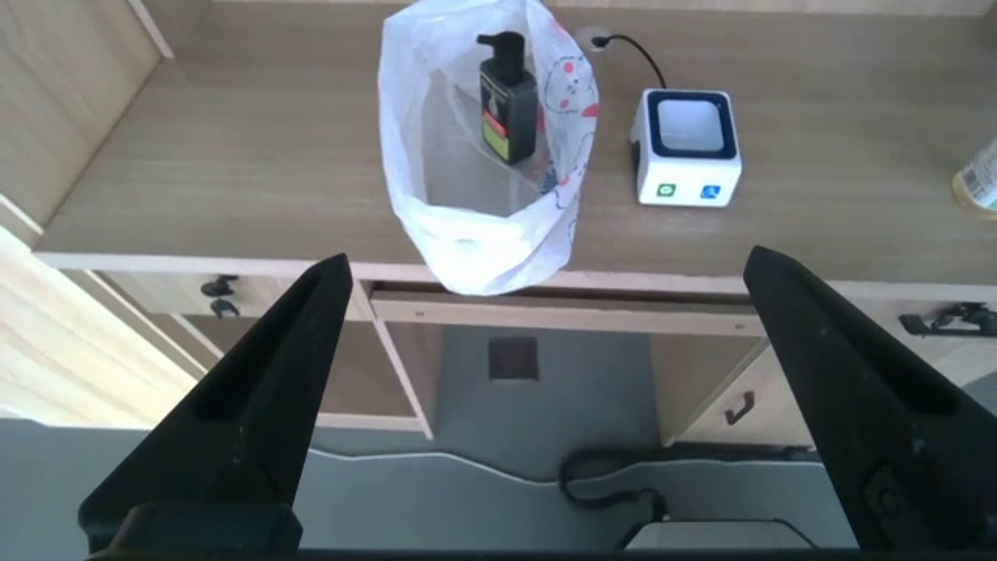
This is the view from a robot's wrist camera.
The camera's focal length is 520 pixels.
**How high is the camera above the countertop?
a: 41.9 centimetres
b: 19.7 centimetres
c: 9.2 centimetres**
a: 41.9 centimetres

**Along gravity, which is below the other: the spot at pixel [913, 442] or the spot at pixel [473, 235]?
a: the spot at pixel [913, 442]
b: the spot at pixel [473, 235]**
b: the spot at pixel [473, 235]

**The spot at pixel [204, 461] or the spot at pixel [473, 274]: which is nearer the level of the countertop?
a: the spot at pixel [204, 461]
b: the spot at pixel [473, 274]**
b: the spot at pixel [473, 274]

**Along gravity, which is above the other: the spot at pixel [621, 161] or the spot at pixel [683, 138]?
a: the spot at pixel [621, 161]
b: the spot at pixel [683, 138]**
b: the spot at pixel [683, 138]

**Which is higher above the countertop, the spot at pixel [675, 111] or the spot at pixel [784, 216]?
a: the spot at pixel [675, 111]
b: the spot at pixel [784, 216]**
a: the spot at pixel [675, 111]

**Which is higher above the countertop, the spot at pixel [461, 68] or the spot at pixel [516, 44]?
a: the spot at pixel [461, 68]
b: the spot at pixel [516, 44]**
b: the spot at pixel [516, 44]

